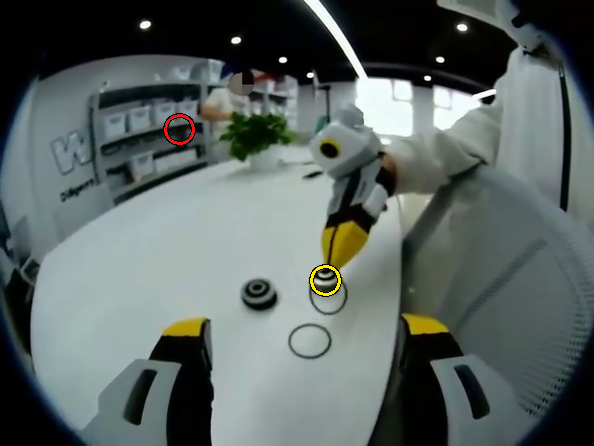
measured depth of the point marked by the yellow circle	24 cm
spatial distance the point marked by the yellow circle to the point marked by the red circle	294 cm
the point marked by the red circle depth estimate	212 cm
